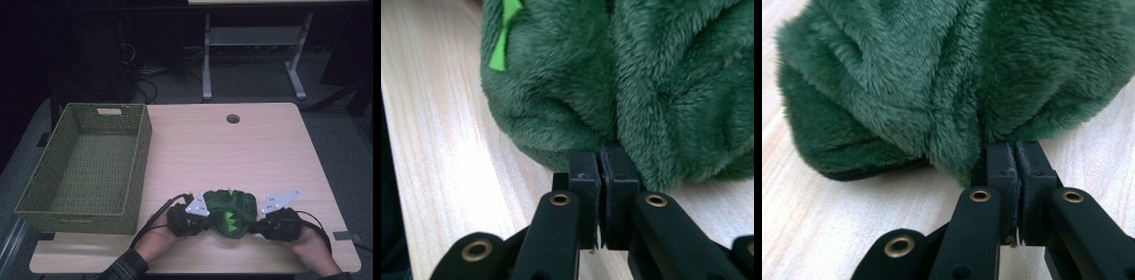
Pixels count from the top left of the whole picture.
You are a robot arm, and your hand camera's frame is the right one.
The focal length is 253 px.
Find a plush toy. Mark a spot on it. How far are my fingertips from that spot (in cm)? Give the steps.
Where the fingertips would meet: pixel (1010, 154), depth ≈ 11.2 cm
Plush toy: pixel (945, 75), depth ≈ 8.0 cm
Forward = object depth - fingertip depth = 8.0 - 11.2 = -3.2 cm
Right of the fingertips ≈ -2.4 cm
Down from the fingertips ≈ -2.7 cm
Straight-line distance = √(forward² + right² + down²) = √((-3.2)² + (-2.4)² + (-2.7)²) = 4.8 cm
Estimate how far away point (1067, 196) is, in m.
0.072
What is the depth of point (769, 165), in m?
0.117
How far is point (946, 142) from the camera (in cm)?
8.4
